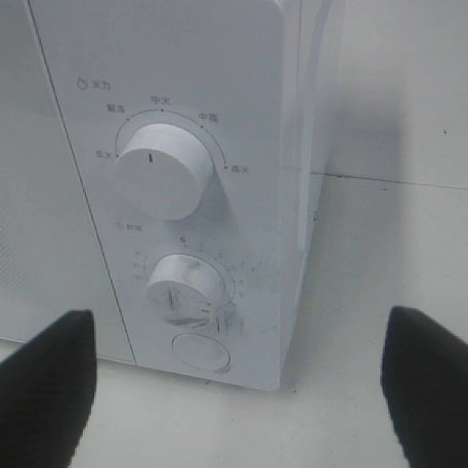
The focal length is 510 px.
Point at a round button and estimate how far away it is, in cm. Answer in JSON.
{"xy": [164, 166], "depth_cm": 19.4}
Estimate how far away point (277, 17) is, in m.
0.167
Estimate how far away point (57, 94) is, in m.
0.206
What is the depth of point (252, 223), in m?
0.226
